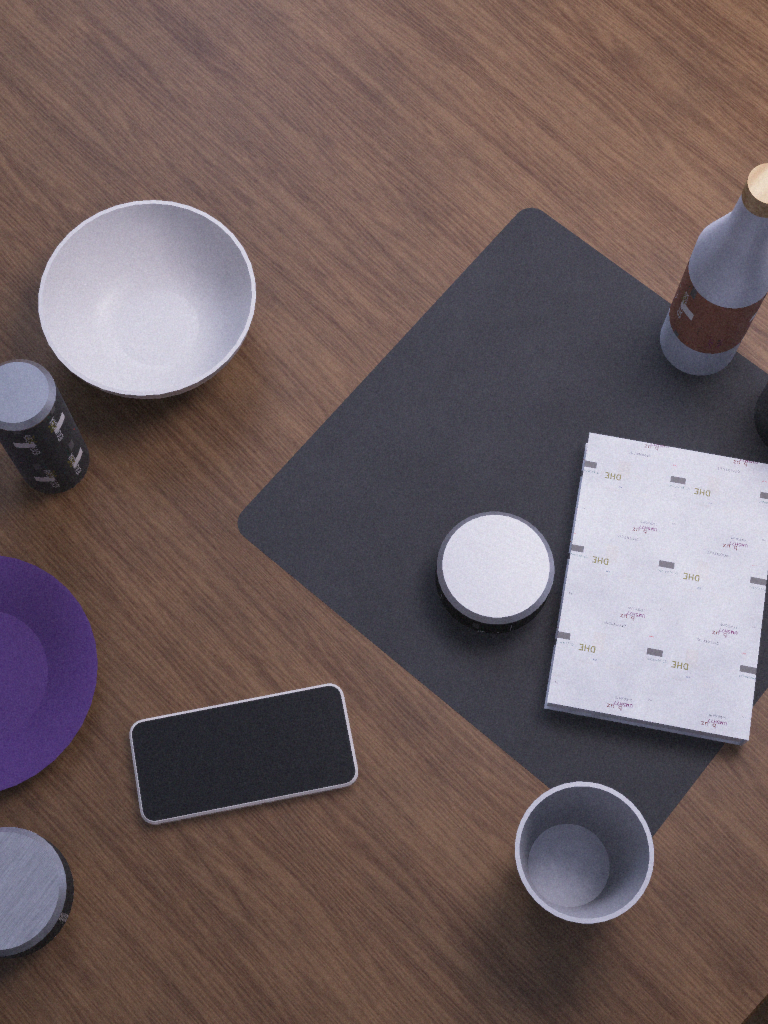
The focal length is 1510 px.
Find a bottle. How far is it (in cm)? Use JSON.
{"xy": [721, 285], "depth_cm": 103.7}
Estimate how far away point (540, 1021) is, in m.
1.014
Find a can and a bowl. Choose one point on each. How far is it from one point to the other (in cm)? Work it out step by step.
Can: pixel (39, 429), depth ≈ 102.2 cm
Bowl: pixel (147, 299), depth ≈ 118.4 cm
Gap across the image ≈ 12.1 cm
Depth gap = 118.4 − 102.2 = 16.2 cm
Total distance = √(gap across the image² + depth gap²) = √(12.1² + 16.2²) = 20.2 cm
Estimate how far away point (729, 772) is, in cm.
106.9
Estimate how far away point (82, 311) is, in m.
1.167
